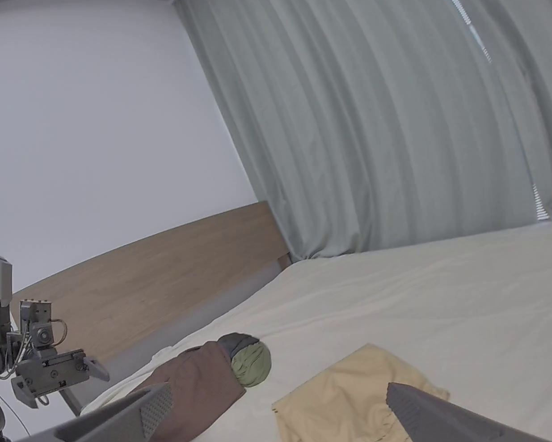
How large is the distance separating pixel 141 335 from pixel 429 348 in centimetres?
102.1

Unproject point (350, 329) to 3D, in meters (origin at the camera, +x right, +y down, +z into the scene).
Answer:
(0.204, 0.286, 0.558)

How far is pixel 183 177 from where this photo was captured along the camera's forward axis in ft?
4.193

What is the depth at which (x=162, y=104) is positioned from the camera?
1.315 metres

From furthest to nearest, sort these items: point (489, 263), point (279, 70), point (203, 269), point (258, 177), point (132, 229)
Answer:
point (258, 177)
point (279, 70)
point (203, 269)
point (132, 229)
point (489, 263)

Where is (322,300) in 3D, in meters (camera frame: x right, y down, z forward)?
(0.173, 0.292, 0.815)

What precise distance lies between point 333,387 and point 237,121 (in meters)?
1.575

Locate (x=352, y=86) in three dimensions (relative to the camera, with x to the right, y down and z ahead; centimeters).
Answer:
(37.1, -68.2, 108.0)

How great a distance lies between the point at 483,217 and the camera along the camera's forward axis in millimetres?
864

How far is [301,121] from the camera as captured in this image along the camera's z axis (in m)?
1.322

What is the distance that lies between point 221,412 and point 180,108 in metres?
1.599

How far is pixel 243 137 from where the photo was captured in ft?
5.039

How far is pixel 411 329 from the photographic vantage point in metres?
0.455

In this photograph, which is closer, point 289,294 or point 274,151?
point 289,294

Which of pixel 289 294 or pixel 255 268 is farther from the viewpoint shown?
pixel 255 268

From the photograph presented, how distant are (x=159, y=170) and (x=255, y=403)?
1182mm

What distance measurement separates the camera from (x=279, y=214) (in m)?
1.574

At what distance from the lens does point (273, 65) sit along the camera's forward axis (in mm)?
1306

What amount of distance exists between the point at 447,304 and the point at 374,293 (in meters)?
0.259

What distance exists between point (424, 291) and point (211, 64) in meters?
1.879

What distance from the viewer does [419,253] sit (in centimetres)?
92.2

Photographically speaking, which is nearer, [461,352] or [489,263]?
[461,352]

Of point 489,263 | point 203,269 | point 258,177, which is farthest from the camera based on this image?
point 258,177
